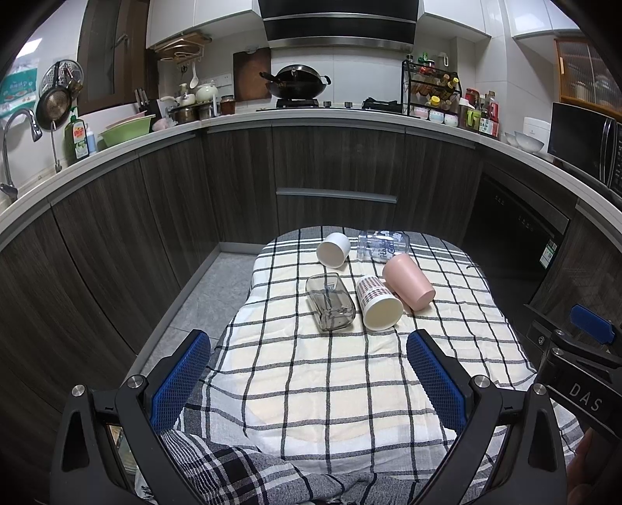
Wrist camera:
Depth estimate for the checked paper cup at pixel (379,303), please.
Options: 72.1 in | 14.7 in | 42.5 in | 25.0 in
14.7 in
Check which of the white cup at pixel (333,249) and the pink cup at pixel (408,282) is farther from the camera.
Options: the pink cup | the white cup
the white cup
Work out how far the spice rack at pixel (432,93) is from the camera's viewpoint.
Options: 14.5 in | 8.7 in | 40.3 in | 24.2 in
40.3 in
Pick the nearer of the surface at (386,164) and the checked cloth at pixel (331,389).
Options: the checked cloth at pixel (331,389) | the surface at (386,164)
the checked cloth at pixel (331,389)
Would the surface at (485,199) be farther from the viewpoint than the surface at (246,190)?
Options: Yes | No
No
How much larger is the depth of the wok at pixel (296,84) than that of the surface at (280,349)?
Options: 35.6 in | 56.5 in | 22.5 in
22.5 in
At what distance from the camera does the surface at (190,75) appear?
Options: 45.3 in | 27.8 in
45.3 in
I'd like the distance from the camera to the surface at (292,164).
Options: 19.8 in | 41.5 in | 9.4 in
41.5 in
